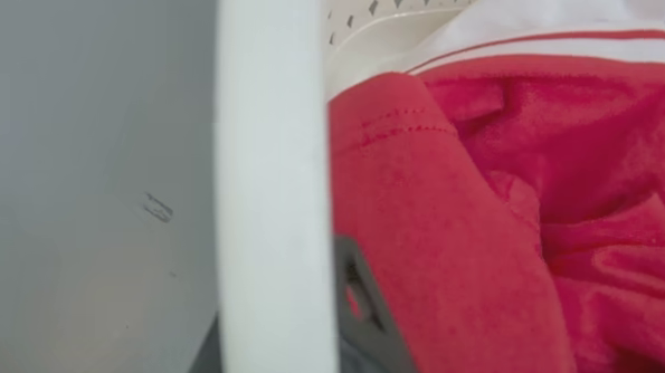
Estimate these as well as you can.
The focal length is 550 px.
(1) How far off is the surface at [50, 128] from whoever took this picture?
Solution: 32.7 cm from the camera.
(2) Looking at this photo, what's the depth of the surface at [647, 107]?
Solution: 16.4 cm from the camera.
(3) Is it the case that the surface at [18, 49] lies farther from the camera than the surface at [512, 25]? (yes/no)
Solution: yes
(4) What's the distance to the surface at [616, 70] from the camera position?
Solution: The depth is 16.0 cm.
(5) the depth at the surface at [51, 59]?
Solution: Maybe 32.9 cm.
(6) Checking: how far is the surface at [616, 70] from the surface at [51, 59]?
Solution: 30.9 cm or so.
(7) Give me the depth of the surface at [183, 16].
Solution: Looks like 34.7 cm.
